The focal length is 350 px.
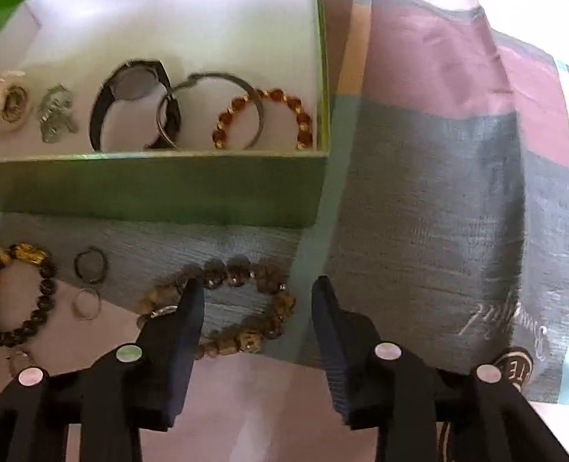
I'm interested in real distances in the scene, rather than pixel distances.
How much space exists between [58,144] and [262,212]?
156mm

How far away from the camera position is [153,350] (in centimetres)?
8.2

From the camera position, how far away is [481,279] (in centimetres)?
16.0

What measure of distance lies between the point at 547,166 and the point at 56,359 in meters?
0.327

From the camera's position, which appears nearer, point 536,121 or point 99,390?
point 99,390

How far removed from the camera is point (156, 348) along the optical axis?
82 millimetres

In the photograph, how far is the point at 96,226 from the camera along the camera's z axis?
0.177m

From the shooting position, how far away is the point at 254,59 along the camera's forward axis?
209mm

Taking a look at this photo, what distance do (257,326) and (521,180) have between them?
6.19 inches

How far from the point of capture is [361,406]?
2.78 inches

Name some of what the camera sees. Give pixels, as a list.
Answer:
- brown bead bracelet (231, 306)

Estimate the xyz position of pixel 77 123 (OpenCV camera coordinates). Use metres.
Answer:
(-0.141, -0.071, 0.198)

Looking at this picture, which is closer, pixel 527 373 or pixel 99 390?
pixel 99 390

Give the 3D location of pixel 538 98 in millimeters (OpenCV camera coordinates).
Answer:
(199, -95, 199)

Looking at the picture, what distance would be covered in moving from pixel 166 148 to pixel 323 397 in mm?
150

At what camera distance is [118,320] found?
0.162 metres

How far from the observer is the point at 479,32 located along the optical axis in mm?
202

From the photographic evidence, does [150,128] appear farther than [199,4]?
No
